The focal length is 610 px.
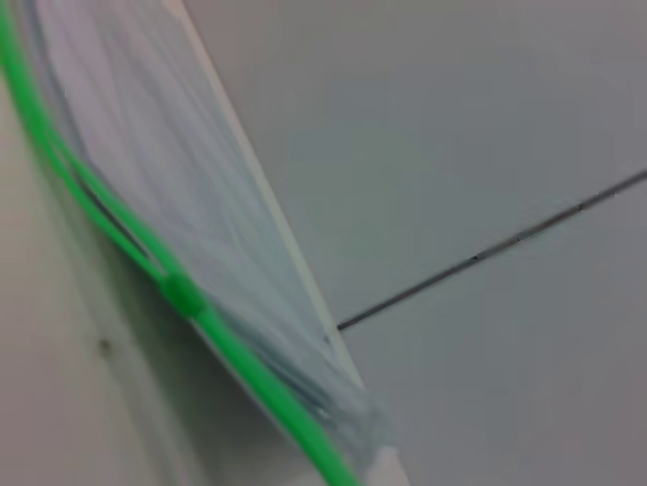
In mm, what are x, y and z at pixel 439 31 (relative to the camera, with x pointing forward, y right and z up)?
(408, 72, 140)

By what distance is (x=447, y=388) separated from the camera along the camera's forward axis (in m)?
0.402

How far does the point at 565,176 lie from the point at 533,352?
0.372ft

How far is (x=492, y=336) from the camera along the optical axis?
1.301ft

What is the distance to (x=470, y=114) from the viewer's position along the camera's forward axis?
15.88 inches

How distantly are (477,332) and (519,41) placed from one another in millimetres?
189

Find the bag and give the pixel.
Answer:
(173,172)

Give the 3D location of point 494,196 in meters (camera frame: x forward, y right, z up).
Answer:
(0.401, 0.107, 0.031)

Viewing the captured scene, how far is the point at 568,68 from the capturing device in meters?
0.388

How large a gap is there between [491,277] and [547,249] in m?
0.038

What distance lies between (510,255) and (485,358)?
68mm

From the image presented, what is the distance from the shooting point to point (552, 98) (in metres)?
0.391

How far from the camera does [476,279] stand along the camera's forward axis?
399 mm

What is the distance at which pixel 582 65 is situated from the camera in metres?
0.387

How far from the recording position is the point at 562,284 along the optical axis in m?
0.388
